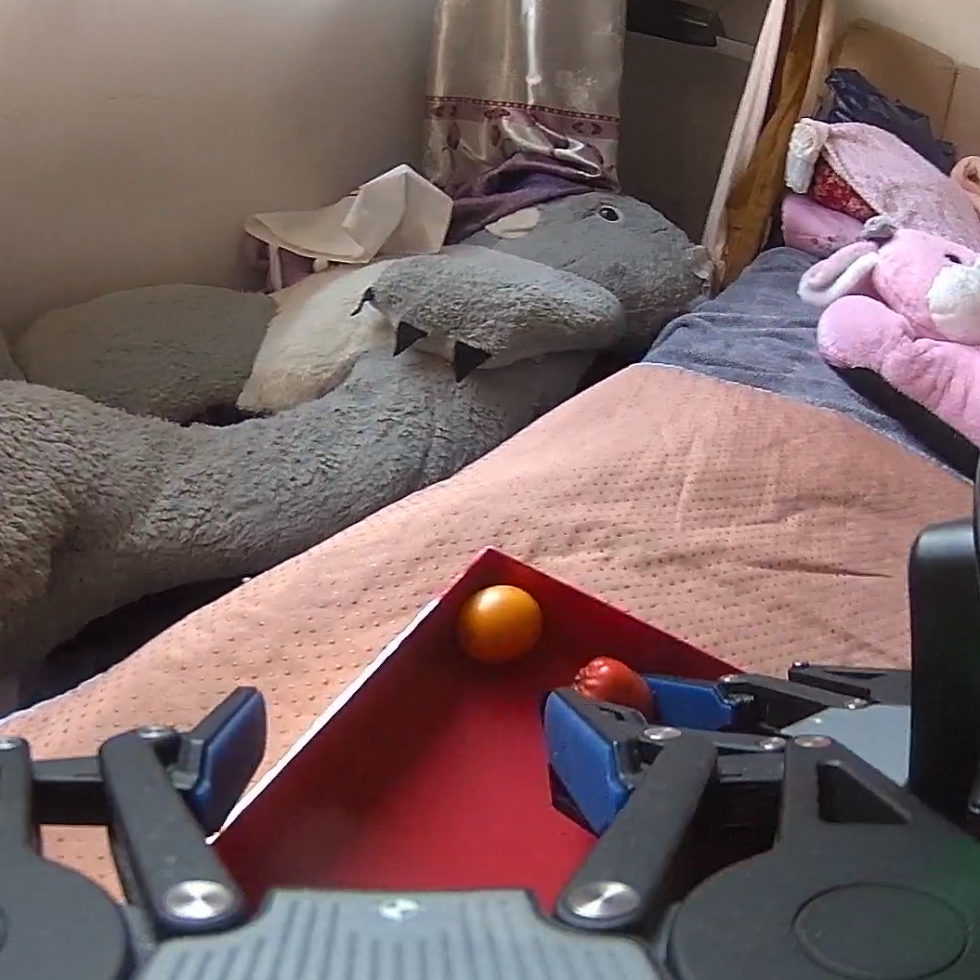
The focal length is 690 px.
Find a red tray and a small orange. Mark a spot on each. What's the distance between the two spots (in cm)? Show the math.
Red tray: pixel (419, 781), depth: about 23.3 cm
Small orange: pixel (496, 618), depth: about 26.4 cm
Offset in the image plane: about 6.3 cm
Depth offset = 26.4 - 23.3 = 3.1 cm
Distance = sqrt(offset in the image plane^2 + depth offset^2) = sqrt(6.3^2 + 3.1^2) = 7.0 cm
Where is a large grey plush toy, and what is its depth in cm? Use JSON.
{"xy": [27, 509], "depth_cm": 54.2}
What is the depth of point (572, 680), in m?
0.28
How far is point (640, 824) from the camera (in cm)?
7.4
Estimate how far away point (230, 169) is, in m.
1.07
